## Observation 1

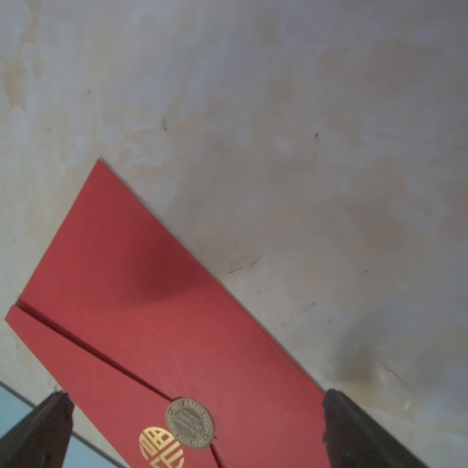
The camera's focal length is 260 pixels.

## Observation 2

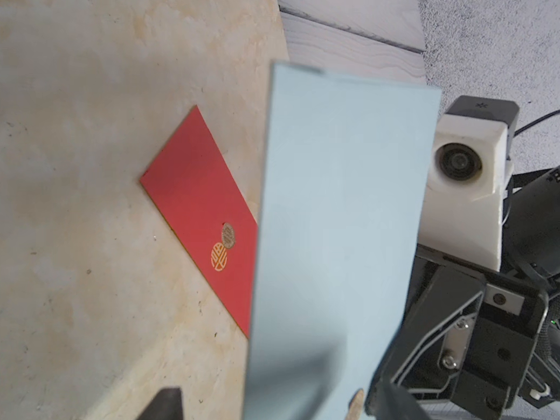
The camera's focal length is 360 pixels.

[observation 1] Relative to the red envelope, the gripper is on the right.
